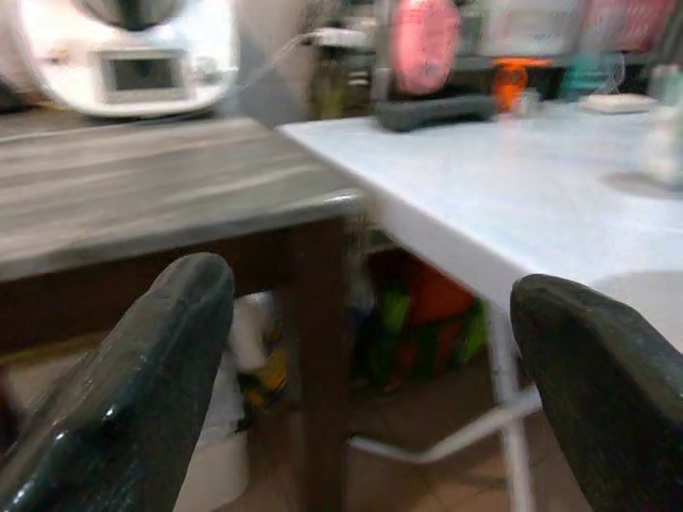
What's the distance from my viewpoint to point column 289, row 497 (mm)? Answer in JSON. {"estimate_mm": 857}
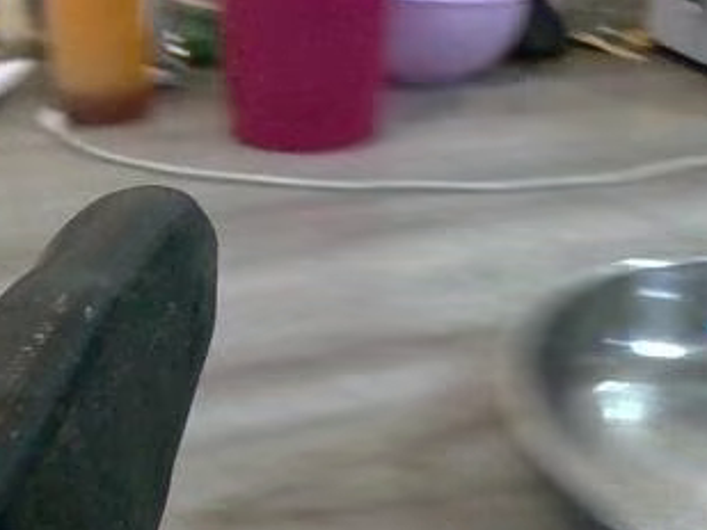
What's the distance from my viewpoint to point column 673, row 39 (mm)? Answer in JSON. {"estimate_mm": 661}
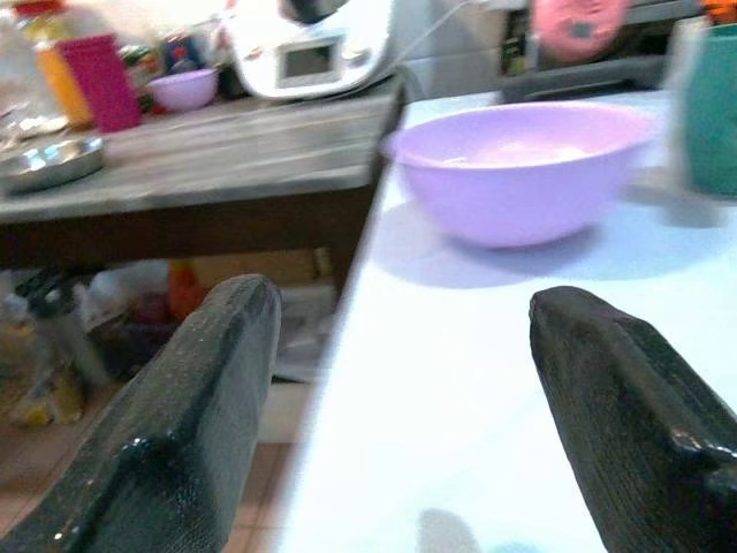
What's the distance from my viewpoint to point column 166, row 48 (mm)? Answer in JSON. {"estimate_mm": 1041}
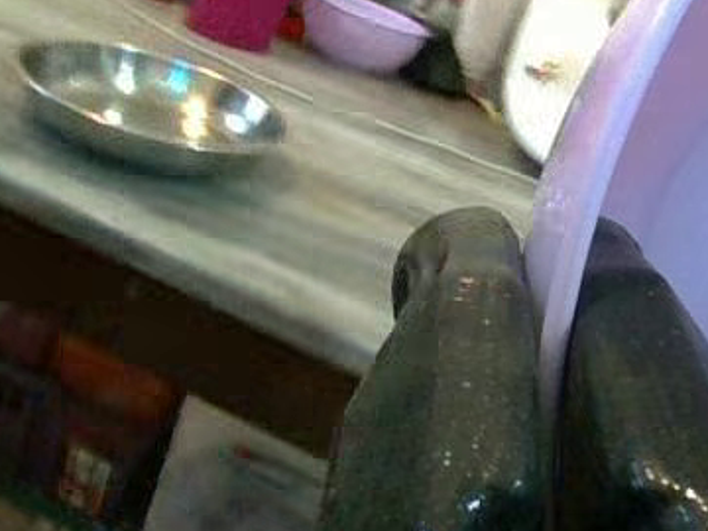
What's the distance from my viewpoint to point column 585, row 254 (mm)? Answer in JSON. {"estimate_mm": 70}
